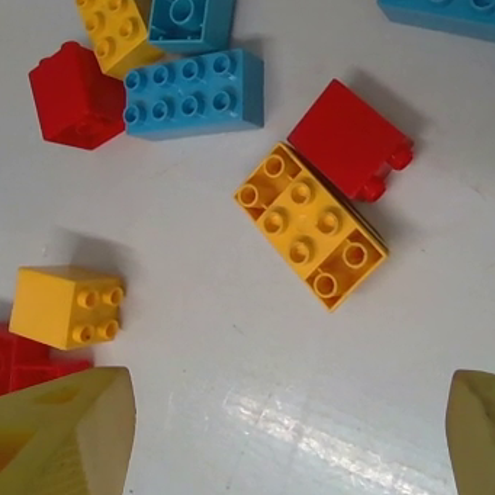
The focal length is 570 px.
- Is the small yellow lego seen at [64, 308] within a radius of 10 centimetres around the gripper fingertips? True or false?
= False.
